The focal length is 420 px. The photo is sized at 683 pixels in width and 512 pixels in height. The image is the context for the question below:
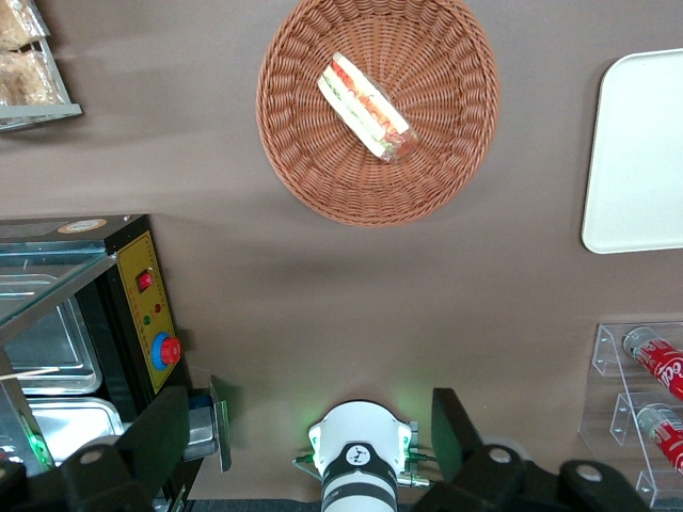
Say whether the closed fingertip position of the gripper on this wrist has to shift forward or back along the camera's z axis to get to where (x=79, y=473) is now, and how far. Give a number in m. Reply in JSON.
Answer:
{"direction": "back", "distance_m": 0.066}

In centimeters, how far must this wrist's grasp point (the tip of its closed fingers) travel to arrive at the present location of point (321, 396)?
61.6

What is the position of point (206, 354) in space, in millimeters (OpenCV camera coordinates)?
(-242, 163, 724)

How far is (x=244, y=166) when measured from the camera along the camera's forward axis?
0.59 metres

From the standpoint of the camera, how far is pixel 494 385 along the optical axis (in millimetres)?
721

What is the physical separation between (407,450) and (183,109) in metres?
0.67

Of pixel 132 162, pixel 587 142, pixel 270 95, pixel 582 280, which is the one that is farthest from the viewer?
pixel 582 280

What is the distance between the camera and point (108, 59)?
0.55m

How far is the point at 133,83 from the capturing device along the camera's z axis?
555mm

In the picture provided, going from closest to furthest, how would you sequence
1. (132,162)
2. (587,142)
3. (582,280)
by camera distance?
(587,142) → (132,162) → (582,280)

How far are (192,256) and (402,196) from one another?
33.9cm

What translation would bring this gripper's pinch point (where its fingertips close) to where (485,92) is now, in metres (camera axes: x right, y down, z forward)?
(0.180, -0.255, 0.329)

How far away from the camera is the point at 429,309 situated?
0.67m

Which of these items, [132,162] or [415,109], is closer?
[415,109]

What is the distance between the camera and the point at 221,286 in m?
0.67

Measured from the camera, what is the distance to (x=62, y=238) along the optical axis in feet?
1.73

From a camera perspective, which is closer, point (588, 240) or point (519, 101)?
point (519, 101)

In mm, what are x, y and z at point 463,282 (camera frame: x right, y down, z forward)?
(186, 32, 647)

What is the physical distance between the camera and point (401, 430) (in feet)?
2.38

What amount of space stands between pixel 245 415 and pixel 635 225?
0.72 m

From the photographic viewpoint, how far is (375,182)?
1.901ft

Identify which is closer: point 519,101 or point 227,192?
point 519,101

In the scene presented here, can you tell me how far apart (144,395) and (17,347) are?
207 mm

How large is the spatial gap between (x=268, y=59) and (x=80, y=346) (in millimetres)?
480

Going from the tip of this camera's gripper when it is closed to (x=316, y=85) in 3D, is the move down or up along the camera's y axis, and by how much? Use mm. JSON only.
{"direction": "up", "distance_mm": 278}

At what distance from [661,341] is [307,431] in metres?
0.61

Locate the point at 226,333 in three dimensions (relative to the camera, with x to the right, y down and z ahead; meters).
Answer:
(-0.201, 0.122, 0.705)
